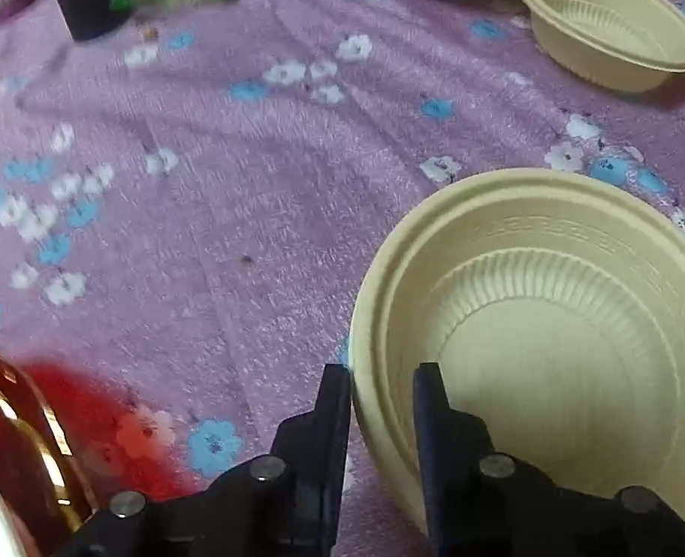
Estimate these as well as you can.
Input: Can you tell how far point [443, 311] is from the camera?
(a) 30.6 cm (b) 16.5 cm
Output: b
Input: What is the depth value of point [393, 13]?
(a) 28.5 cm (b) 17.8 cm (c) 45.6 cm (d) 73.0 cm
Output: a
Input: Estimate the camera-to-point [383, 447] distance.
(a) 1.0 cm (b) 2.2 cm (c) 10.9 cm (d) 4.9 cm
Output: c
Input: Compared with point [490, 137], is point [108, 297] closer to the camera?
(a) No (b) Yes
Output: b
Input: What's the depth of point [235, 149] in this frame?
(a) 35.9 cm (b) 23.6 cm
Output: b
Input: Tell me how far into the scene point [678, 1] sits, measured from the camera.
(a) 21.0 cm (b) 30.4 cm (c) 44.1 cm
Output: b
